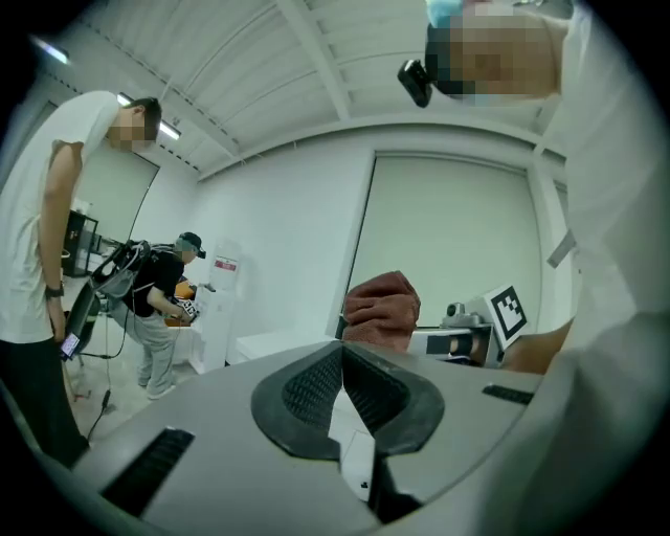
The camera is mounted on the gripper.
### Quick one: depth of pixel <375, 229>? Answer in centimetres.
The depth is 128.7 cm.

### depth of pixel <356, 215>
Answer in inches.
49.1 in, roughly.

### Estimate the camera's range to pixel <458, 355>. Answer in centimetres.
I'd estimate 13.3 cm.

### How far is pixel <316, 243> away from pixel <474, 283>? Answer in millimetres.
Just about 1238 mm.

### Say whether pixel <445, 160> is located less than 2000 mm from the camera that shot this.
yes

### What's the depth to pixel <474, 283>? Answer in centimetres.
About 92.2 cm.

